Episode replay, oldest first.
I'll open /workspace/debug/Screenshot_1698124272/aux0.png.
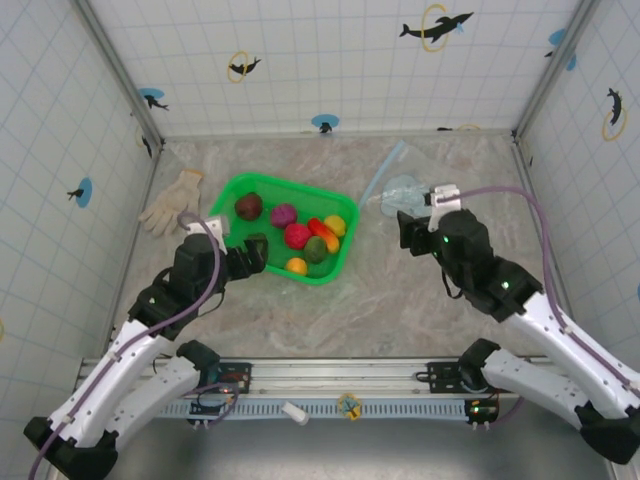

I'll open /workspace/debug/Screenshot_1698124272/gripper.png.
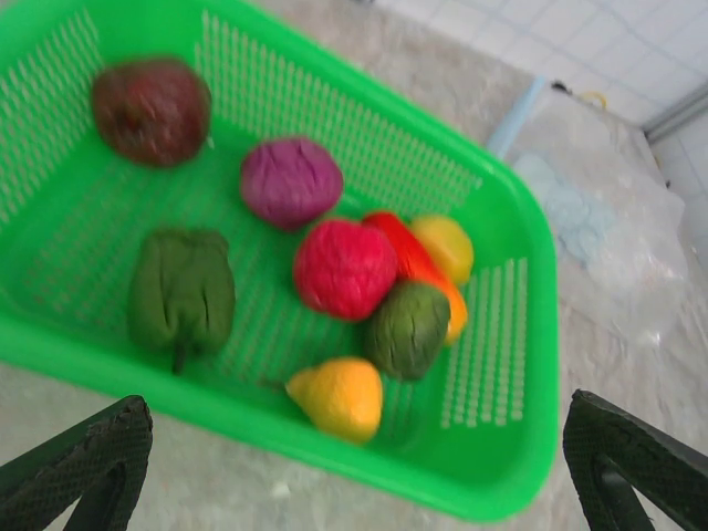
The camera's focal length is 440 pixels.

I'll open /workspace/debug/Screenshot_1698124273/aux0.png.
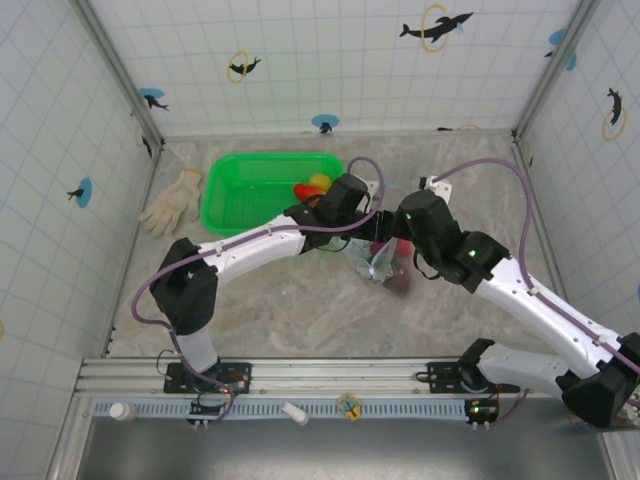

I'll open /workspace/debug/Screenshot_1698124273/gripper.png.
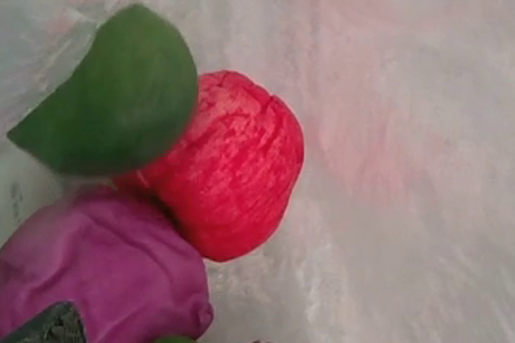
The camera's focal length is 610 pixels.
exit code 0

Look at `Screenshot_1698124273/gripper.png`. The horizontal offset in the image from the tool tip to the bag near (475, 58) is 4 inches right.
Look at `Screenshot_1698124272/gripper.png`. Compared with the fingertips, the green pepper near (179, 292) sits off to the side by 4 inches left.
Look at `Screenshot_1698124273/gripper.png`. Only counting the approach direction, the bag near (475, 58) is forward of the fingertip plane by 12 inches.
